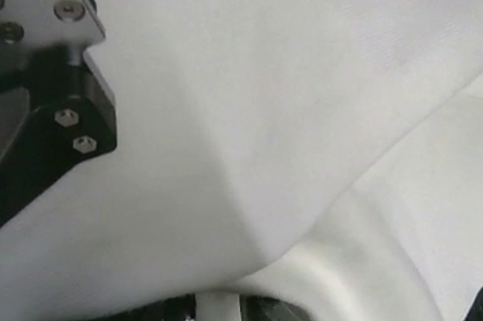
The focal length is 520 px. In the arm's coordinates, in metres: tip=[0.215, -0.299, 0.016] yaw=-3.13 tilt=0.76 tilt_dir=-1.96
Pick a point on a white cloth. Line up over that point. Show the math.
White cloth: at (372, 96)
Going straight down, the gripper lands at: (198, 293)
Error right in the image ≈ 0.017 m
Error up in the image ≈ 0.054 m
Image right, in the arm's axes = (cos(yaw), sin(yaw)) = (cos(-3.13), sin(-3.13)) = (-1.000, -0.012)
Image up, in the arm's axes = (-sin(yaw), cos(yaw)) = (0.012, -1.000)
Move = error right × image right + error up × image up = 0.017 × (-1.000, -0.012) + 0.054 × (0.012, -1.000) = (-0.016, -0.054) m
Goal = tip + move = (0.215, -0.299) + (-0.016, -0.054) = (0.199, -0.353) m
Distance to move = √((-0.016)² + (-0.054)²) = 0.056 m
Lined up already (within 0.02 m)? 0.056 ≥ 0.02, so no
